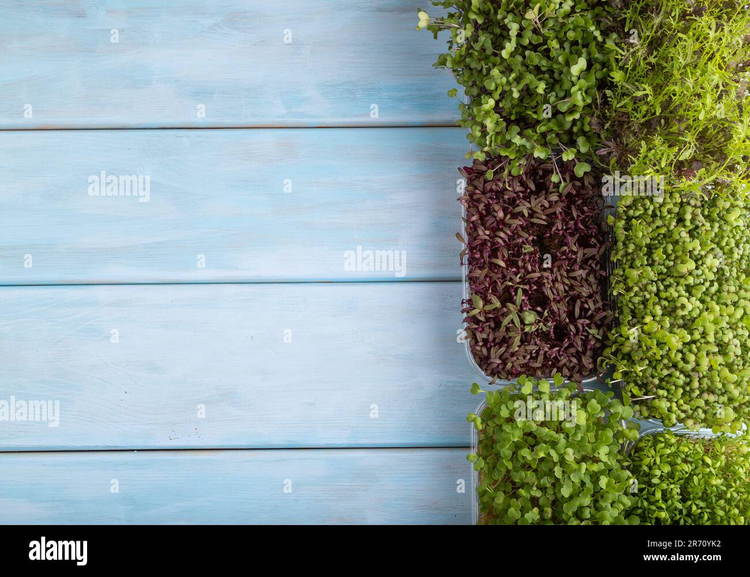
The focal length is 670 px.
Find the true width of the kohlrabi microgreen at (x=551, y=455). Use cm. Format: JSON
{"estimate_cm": 12.5}
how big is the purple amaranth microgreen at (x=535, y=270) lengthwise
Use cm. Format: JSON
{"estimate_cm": 16.4}
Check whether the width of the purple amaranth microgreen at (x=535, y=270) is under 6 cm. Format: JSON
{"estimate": false}
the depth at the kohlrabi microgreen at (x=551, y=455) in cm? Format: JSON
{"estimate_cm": 47.4}
